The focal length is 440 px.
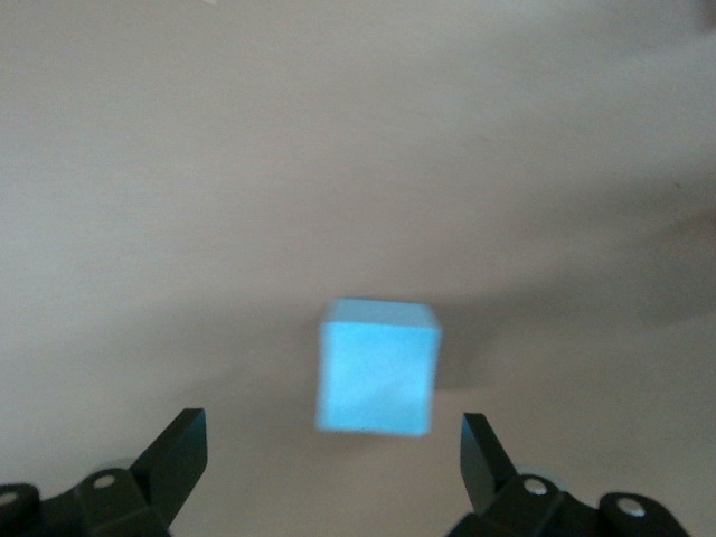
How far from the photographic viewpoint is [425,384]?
230 millimetres

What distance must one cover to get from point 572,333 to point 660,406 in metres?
0.080

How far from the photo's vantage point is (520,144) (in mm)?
263

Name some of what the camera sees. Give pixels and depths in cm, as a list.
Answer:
- blue block (377, 367): 22.9 cm

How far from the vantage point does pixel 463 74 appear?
258mm

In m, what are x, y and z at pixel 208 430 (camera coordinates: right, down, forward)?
(-0.106, 0.108, 0.298)

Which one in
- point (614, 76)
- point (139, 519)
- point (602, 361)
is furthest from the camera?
point (602, 361)

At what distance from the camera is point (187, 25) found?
258mm

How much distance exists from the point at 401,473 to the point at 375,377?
0.362 ft

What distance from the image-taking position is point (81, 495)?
0.325 ft

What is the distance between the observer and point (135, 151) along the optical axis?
270 mm

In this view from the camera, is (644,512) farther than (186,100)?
No

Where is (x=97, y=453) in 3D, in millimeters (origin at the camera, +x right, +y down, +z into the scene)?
(-188, 129, 306)

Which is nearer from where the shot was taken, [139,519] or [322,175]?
[139,519]

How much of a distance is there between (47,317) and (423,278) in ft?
0.833

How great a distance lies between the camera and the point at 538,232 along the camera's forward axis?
10.67 inches

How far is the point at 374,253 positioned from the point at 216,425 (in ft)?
0.529

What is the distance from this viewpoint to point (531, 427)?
0.953 feet
